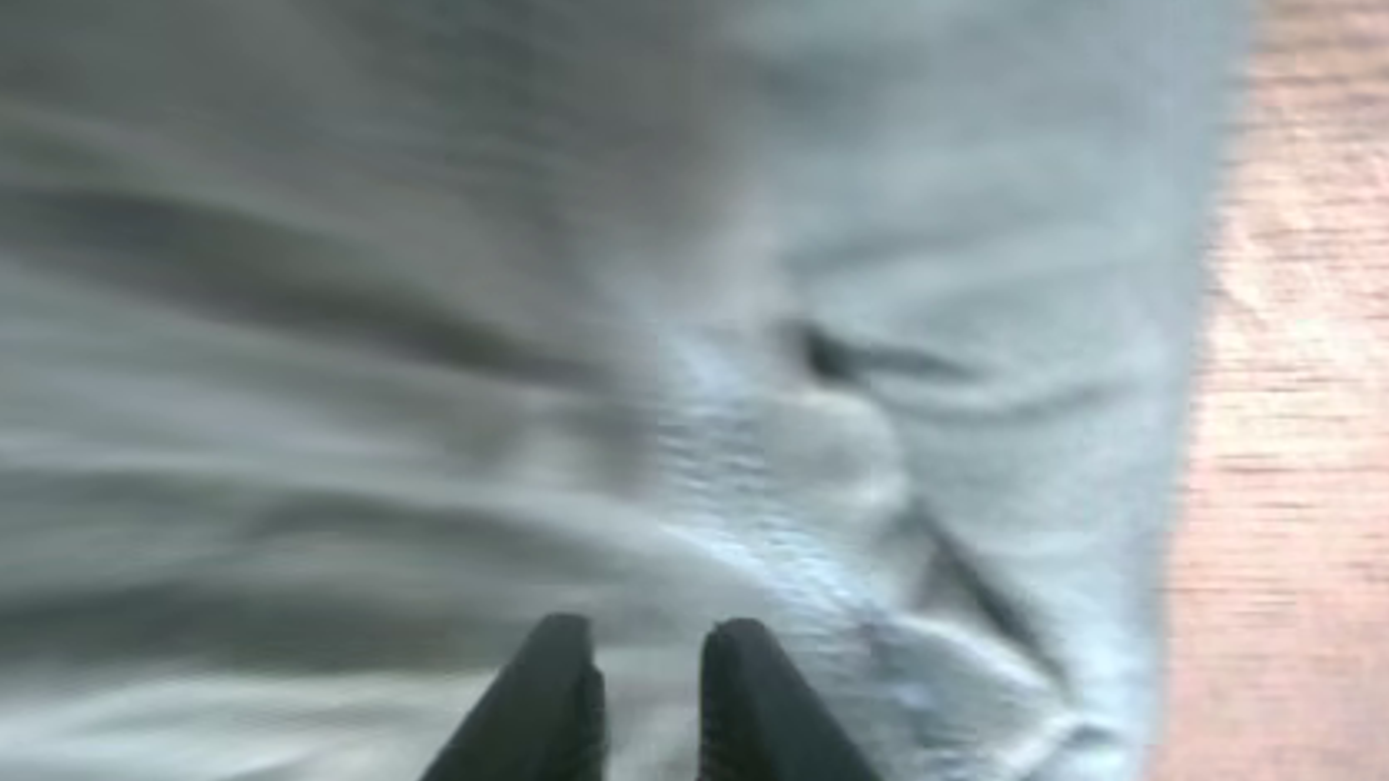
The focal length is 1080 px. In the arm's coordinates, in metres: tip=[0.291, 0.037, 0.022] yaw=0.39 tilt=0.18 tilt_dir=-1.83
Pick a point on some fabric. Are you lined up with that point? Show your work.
Fabric: pixel (410, 141)
Where the gripper would land: (680, 421)
Gap right in the picture: about -0.027 m
Gap up in the picture: about 0.034 m
Picture right, in the arm's axes = (cos(yaw), sin(yaw)) = (cos(0.39), sin(0.39)) = (0.925, 0.380)
Picture up, in the arm's axes = (-sin(yaw), cos(yaw)) = (-0.380, 0.925)
Move = gap right * picture right + gap up * picture up = -0.027 * (0.925, 0.380) + 0.034 * (-0.380, 0.925) = (-0.038, 0.021) m
New position = tip + move = (0.291, 0.037) + (-0.038, 0.021) = (0.253, 0.058) m
Length of the move = sqrt((-0.038)^2 + 0.021^2) = 0.043 m
Lined up (within 0.02 m)? 0.043 >= 0.02, so no
